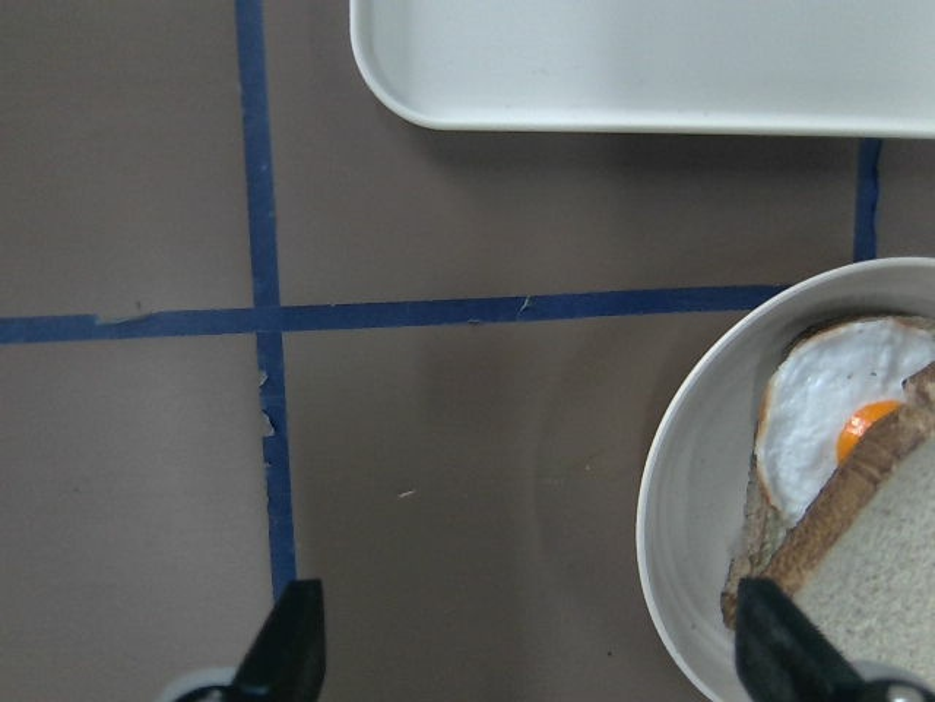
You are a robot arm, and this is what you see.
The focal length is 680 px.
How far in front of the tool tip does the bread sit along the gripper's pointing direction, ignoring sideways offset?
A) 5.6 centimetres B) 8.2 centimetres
B
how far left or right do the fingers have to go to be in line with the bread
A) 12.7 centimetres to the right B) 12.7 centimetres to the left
A
